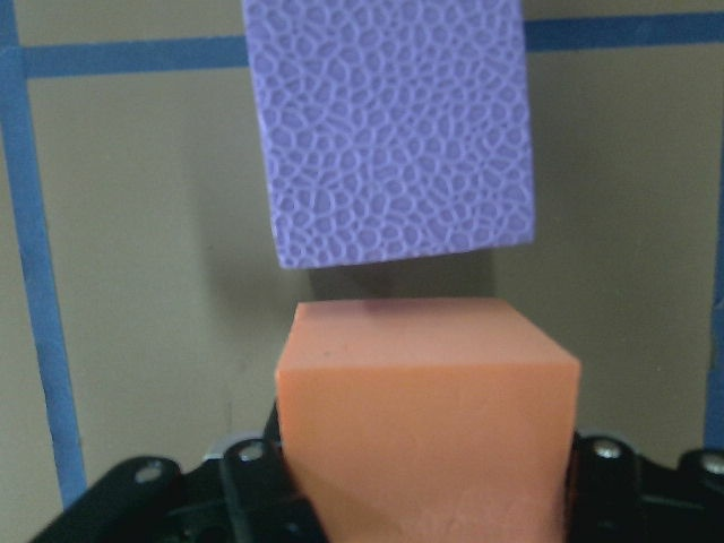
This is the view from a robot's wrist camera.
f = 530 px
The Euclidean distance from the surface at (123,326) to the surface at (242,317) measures 4.1 cm.
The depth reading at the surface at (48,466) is 19.2 cm.
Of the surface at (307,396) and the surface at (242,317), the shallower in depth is the surface at (307,396).
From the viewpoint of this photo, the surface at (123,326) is 18.4 cm away.
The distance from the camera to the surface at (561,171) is 18.1 cm.
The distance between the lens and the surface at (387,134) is 11.5 cm.
